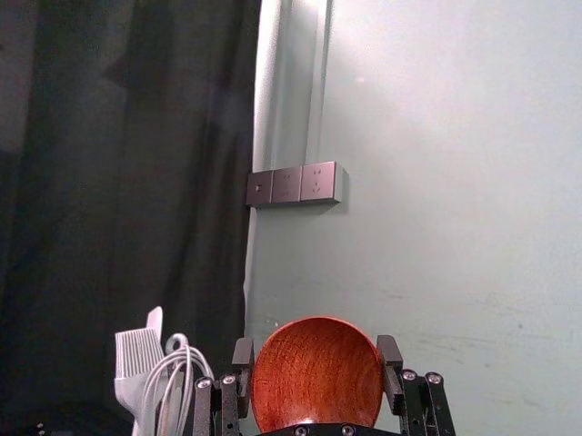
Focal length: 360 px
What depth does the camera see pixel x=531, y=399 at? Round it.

55 cm

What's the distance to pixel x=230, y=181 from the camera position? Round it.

94 cm

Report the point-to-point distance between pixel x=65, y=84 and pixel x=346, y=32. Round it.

65 cm

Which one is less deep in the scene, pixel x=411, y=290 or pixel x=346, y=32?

pixel x=411, y=290

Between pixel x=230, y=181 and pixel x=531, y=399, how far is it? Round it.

76 cm

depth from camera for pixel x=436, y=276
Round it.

67 cm

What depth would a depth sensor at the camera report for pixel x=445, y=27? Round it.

74 cm

